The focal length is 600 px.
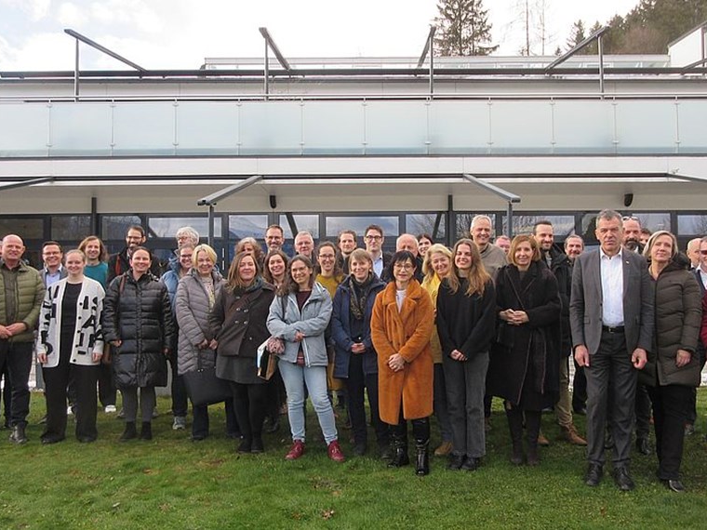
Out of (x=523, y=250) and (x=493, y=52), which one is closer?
(x=523, y=250)

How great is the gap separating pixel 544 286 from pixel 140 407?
3.86 meters

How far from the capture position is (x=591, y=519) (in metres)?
3.86

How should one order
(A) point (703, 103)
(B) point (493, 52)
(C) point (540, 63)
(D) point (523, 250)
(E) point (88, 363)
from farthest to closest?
(B) point (493, 52) → (C) point (540, 63) → (A) point (703, 103) → (E) point (88, 363) → (D) point (523, 250)

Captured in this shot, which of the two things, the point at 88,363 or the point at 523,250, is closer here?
the point at 523,250

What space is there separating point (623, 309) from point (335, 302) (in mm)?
2261

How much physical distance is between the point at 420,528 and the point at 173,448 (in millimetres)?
2677

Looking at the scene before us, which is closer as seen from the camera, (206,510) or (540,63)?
(206,510)

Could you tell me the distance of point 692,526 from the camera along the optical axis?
373cm

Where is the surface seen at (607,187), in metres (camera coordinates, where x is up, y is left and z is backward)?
(1.55, -5.09, -11.96)

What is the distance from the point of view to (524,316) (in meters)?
4.64

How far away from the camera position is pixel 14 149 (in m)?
11.8

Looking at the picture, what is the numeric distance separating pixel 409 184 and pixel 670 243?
7545 millimetres

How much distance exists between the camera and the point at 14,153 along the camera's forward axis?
38.7ft

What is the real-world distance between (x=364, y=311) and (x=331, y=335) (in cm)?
37

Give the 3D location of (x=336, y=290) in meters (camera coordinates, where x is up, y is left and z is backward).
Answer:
(-0.22, 0.15, -5.27)

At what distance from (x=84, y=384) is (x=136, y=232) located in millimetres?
1693

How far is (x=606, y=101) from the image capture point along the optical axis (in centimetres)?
1140

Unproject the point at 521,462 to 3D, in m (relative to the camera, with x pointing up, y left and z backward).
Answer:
(-1.59, -1.35, -4.82)

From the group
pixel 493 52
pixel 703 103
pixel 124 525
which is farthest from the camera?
pixel 493 52

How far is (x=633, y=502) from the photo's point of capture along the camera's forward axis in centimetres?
407

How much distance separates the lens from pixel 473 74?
1585 centimetres

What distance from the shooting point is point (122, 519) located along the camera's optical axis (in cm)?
407
